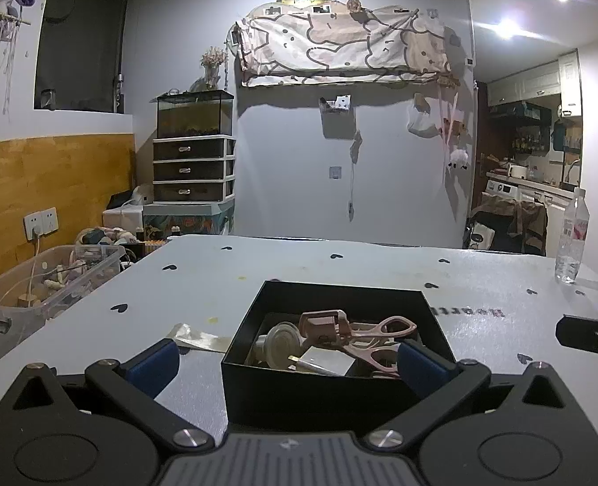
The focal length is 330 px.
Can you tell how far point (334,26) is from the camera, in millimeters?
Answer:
1266 millimeters
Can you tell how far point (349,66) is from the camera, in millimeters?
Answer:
1297 millimeters
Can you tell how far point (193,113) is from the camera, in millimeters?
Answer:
1284 millimeters
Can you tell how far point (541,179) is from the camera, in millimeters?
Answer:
2643 millimeters
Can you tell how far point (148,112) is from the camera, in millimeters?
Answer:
1446 millimeters
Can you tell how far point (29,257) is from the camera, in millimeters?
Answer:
851 millimeters
